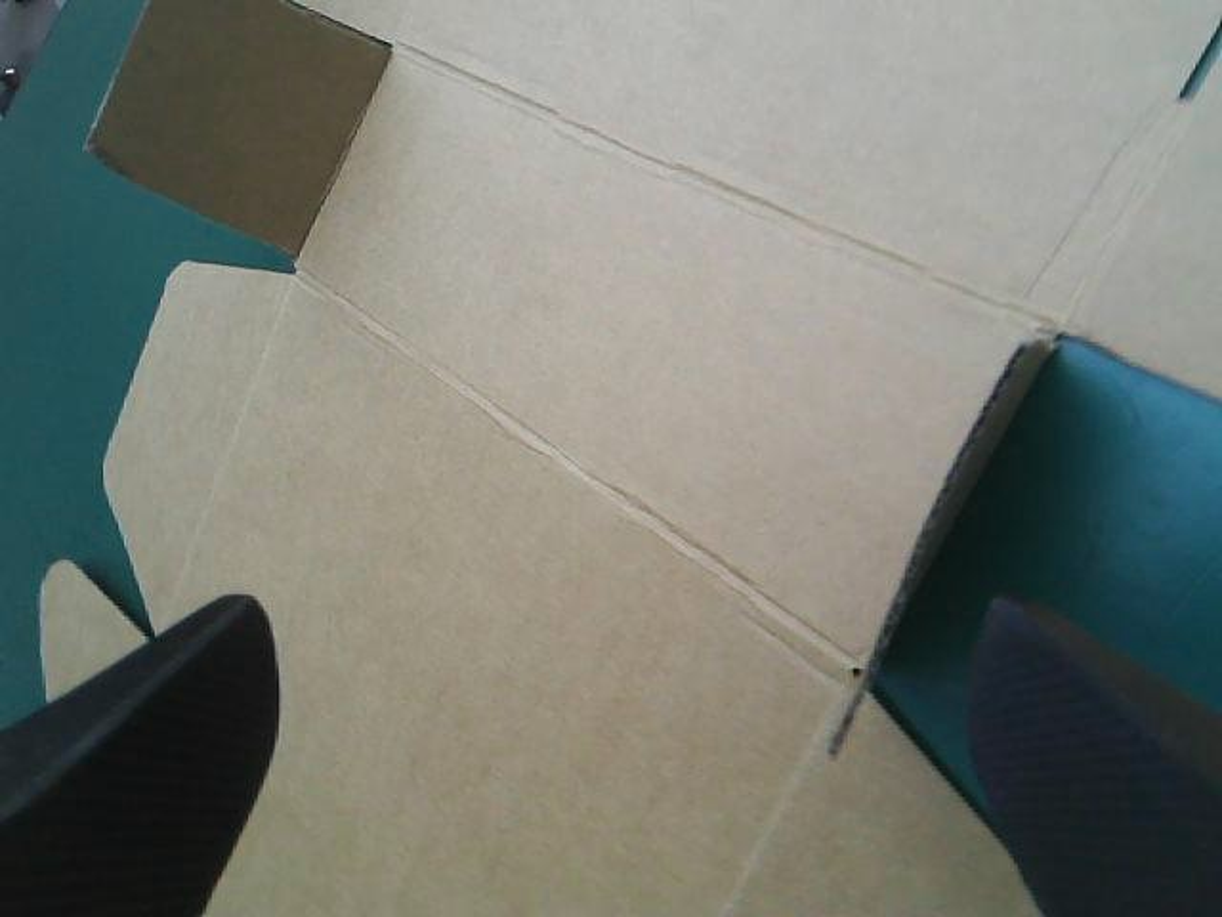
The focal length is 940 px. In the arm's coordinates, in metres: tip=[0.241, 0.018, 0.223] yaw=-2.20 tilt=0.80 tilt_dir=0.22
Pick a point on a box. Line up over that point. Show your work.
Box: at (631, 383)
Going straight down, the gripper lands at: (951, 612)
Gap right in the picture ≈ -0.096 m
Gap up in the picture ≈ 0.065 m
Picture right, in the arm's axes = (cos(yaw), sin(yaw)) = (cos(-2.20), sin(-2.20)) = (-0.589, -0.808)
Picture up, in the arm's axes = (-sin(yaw), cos(yaw)) = (0.808, -0.589)
Move = gap right × picture right + gap up × picture up = -0.096 × (-0.589, -0.808) + 0.065 × (0.808, -0.589) = (0.109, 0.039) m
New position = tip + move = (0.241, 0.018) + (0.109, 0.039) = (0.350, 0.057) m
Distance to move = √(0.109² + 0.039²) = 0.116 m
Already lined up (within 0.02 m)? 0.116 ≥ 0.02, so no
